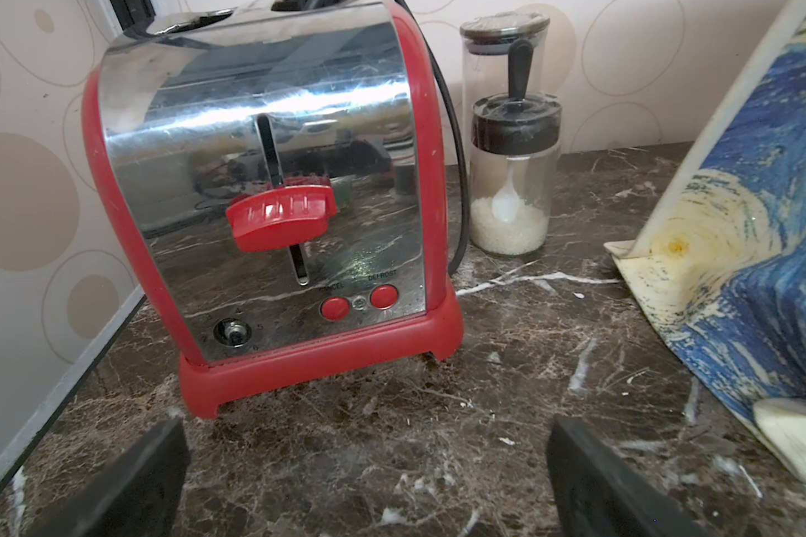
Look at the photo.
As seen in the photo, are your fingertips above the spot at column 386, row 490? yes
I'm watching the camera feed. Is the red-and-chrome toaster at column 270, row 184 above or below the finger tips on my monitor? above
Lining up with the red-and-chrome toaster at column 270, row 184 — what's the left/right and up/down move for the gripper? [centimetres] left by 4.3; up by 2.9
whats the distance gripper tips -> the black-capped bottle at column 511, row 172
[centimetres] 22.5
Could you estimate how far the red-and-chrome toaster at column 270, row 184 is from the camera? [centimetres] 16.7
